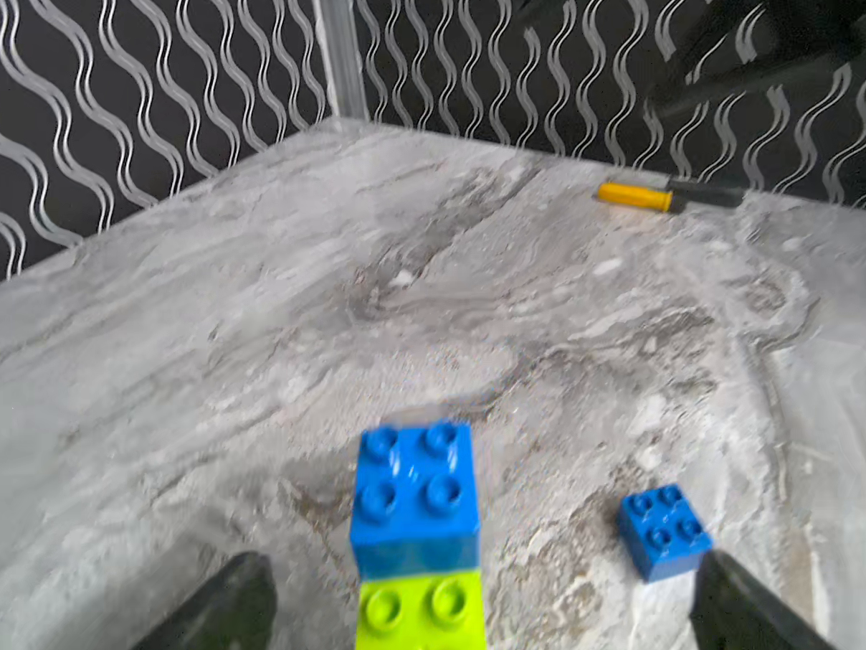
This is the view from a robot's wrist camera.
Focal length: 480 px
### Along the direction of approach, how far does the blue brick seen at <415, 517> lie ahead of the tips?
Something like 1.7 cm.

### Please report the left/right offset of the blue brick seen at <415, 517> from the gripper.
Estimate: 1.6 cm to the left.

